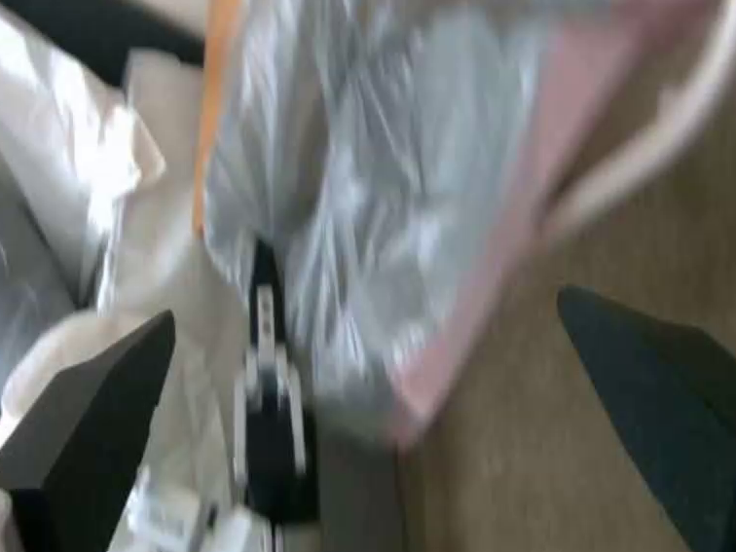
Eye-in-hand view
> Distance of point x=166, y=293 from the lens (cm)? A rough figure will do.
64 cm.
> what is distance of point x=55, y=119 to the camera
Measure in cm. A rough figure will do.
66 cm.
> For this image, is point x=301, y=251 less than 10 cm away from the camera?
No.
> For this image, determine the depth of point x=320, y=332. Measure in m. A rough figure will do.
0.25 m.
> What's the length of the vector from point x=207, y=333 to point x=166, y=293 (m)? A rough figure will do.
0.07 m.
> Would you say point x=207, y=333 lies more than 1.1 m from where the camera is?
No.
